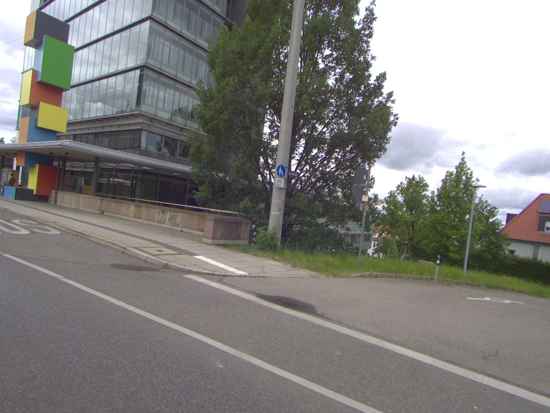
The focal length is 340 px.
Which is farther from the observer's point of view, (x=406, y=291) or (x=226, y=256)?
(x=226, y=256)

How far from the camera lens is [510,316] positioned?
25.3 ft

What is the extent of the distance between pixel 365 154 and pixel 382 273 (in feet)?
27.6

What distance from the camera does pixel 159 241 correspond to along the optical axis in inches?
416

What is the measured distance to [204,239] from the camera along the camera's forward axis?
448 inches

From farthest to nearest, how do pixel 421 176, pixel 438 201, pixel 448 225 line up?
pixel 421 176 → pixel 438 201 → pixel 448 225

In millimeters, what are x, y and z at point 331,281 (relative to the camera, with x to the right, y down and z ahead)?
(1445, 1841, 8641)

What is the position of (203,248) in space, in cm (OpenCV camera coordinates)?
(-219, 123, 1027)

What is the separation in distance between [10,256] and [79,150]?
41.9ft

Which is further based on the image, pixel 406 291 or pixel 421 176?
pixel 421 176

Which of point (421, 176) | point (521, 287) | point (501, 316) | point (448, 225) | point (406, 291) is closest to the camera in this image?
point (501, 316)

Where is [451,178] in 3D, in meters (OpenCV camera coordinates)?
(12.50, -1.88, 24.31)

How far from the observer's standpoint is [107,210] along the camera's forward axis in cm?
1846

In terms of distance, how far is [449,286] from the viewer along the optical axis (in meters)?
11.8

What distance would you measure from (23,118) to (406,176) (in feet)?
102

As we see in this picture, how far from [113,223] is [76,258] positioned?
7458mm

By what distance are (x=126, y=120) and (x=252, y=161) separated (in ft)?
44.9

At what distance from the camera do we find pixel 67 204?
21.7m

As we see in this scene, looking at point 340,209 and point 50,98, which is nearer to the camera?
point 340,209

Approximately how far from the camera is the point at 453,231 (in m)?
22.8

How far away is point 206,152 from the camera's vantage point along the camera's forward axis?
1494 cm

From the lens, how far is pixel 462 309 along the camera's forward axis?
7608 mm

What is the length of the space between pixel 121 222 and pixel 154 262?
8.68 metres
